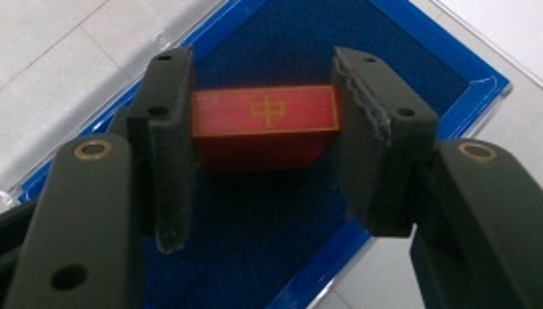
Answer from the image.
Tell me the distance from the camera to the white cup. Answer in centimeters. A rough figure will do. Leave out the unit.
Can't see any white cup.
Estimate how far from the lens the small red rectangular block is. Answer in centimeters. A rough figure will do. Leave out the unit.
10
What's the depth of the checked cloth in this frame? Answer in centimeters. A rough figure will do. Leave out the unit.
Not in the image.
